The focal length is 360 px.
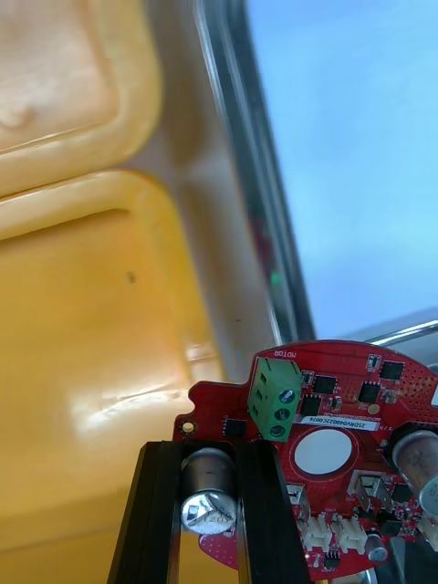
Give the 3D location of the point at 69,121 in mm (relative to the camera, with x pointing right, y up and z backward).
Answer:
(-74, 84, -186)

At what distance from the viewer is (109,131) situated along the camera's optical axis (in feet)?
0.612

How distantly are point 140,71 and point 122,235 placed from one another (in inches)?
3.42

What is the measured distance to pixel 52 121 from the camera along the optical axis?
186mm

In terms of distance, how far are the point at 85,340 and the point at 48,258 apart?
5.9cm

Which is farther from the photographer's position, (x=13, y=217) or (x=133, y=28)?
(x=13, y=217)

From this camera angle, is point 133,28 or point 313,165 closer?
point 133,28

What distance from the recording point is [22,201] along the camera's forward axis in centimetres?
19.6

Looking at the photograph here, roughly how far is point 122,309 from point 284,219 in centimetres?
11.5

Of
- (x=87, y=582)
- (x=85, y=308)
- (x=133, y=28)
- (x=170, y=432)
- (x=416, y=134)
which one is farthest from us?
(x=87, y=582)

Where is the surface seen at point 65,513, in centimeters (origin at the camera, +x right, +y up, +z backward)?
(-12.2, -19.4, -29.8)

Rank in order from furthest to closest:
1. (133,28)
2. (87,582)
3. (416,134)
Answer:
(87,582)
(416,134)
(133,28)

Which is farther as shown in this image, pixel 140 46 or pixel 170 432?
pixel 170 432

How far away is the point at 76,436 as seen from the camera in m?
0.268

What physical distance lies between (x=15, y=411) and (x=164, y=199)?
18.9 centimetres

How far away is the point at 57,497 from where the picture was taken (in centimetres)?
29.2

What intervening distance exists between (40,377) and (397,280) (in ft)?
0.811

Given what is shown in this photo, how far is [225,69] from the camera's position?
17.6cm

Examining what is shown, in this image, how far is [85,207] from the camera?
0.665 ft

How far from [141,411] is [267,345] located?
0.345 ft

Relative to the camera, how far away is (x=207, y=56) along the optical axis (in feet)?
0.572

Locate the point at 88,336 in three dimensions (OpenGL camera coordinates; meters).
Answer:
(-0.081, -0.035, -0.236)

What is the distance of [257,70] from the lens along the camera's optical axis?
7.08 inches
